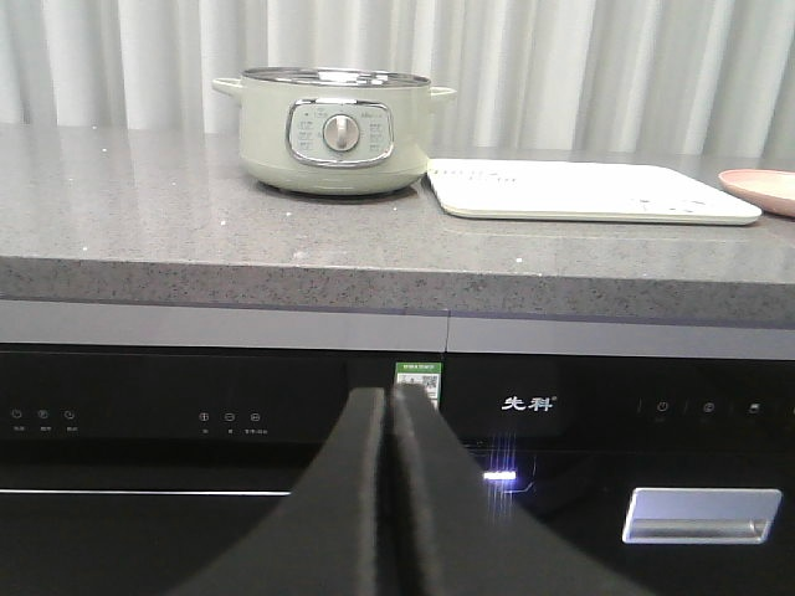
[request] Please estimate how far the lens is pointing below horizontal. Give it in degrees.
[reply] 25 deg
